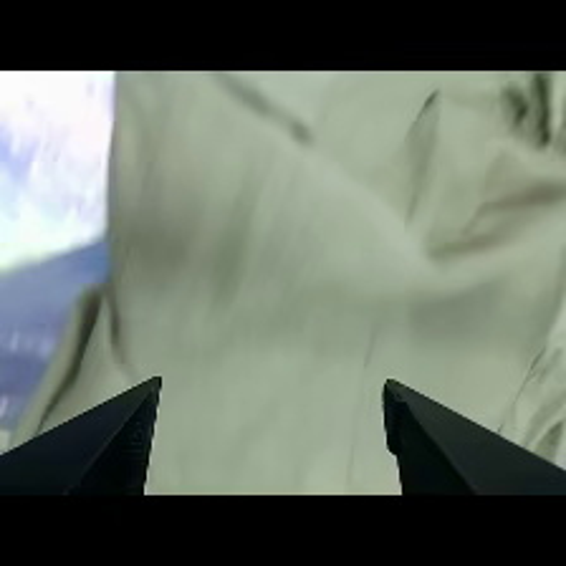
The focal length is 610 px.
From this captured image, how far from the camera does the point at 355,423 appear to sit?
44.1 cm

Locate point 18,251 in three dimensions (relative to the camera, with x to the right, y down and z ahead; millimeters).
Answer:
(-123, -21, 305)

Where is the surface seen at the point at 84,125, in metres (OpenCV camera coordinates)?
(-0.090, -0.084, 0.303)

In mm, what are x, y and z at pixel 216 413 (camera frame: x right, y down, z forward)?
(-30, 76, 383)

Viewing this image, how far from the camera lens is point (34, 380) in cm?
32.4

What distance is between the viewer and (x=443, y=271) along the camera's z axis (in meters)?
0.444

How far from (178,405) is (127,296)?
0.251 feet

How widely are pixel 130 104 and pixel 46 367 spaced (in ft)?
0.478

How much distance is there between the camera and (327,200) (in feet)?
1.274

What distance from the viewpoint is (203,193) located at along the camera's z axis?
1.129 feet

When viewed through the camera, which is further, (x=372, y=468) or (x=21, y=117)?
(x=372, y=468)

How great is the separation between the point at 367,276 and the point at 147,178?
0.550 ft

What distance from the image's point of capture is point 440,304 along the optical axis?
0.447 meters

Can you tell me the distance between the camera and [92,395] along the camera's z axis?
34.3cm

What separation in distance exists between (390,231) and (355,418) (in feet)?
0.449

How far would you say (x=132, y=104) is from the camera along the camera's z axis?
313mm

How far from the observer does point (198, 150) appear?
337mm

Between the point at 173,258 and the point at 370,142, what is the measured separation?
15.4 cm

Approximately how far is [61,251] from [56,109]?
70 mm

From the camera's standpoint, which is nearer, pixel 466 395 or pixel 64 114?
pixel 64 114
